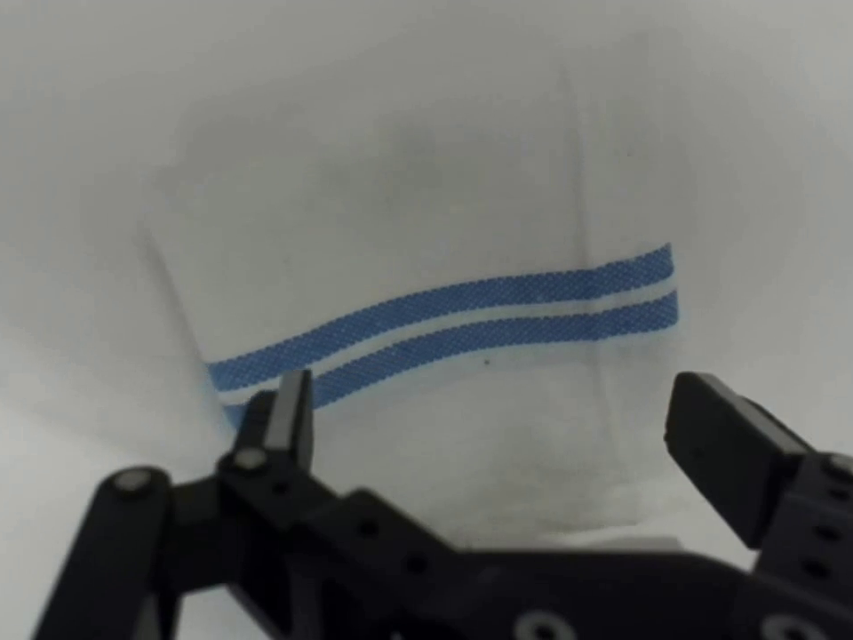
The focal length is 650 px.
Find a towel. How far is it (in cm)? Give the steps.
Pixel: (410, 223)
Edges: (172, 279), (673, 270)
Size in pixels = sqrt((673 - 172)**2 + (279 - 270)**2) = 501 px
Physical size ~ 17.5 cm
Distance from the camera = focal length * physical size / size in pixels = 650 * 17.5 / 501 = 22.7 cm
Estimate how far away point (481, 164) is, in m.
0.213
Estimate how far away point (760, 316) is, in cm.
24.6
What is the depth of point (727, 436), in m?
0.140
